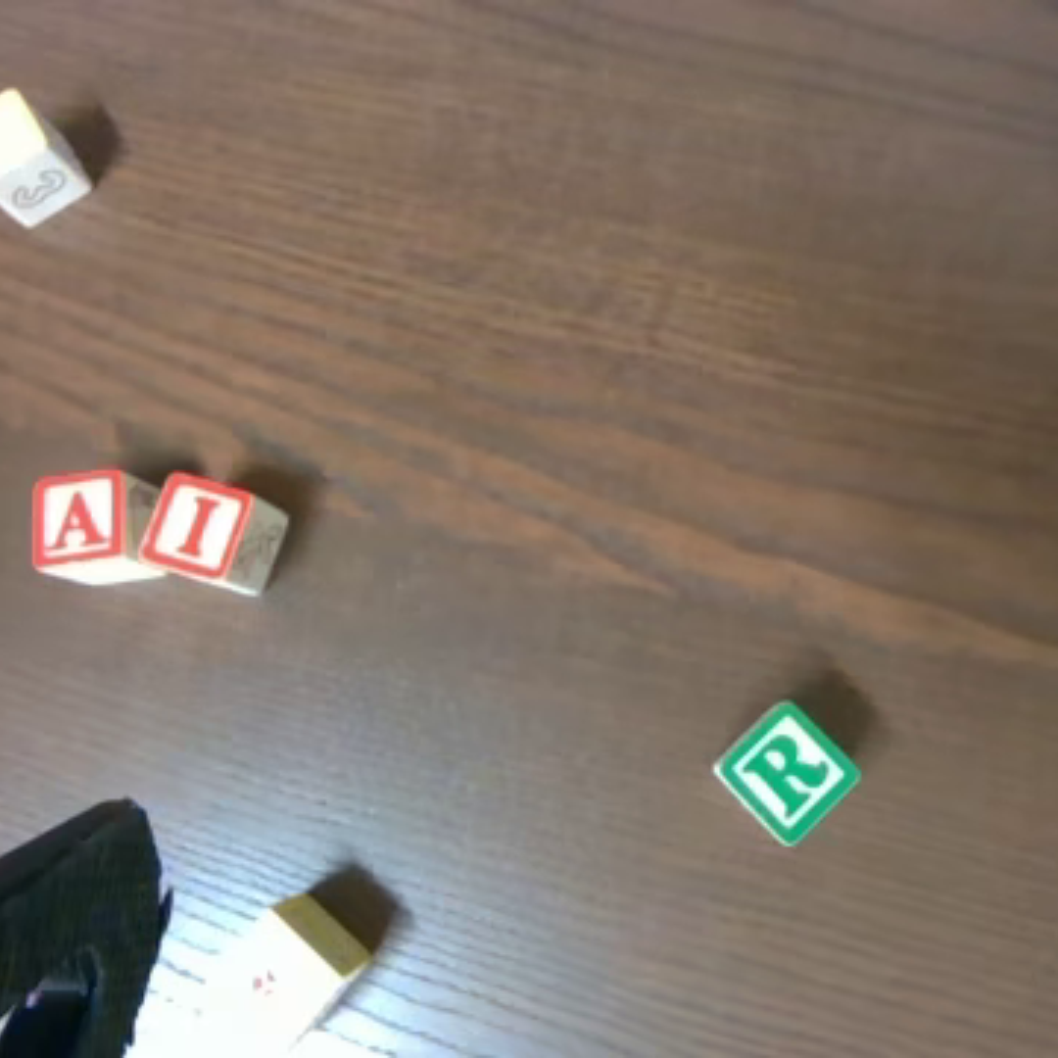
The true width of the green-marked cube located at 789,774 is 1.2 inches.
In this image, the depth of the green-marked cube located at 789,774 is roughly 10.6 inches.
